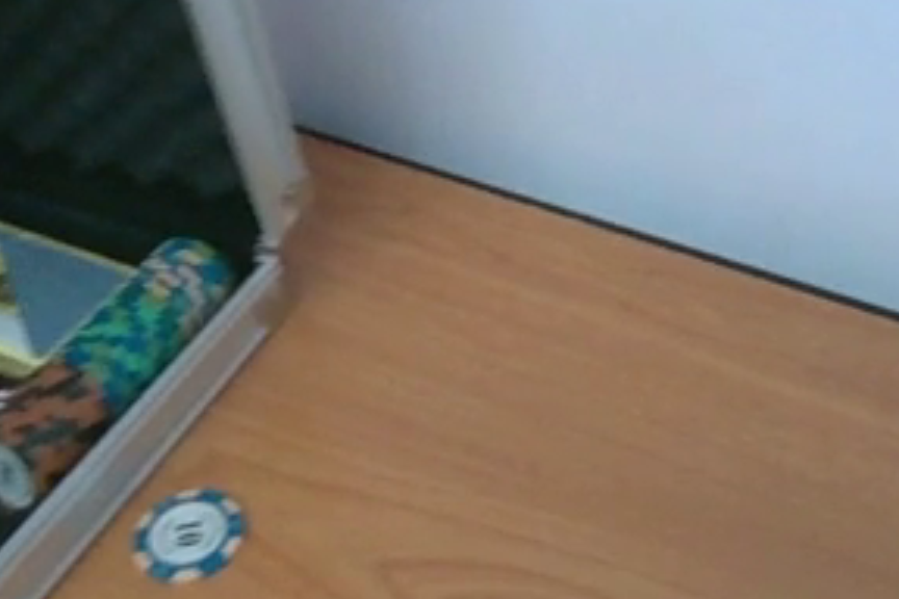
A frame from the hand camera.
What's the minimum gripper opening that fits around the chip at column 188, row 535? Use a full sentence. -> The physical width of the chip at column 188, row 535 comes out to 1.6in.
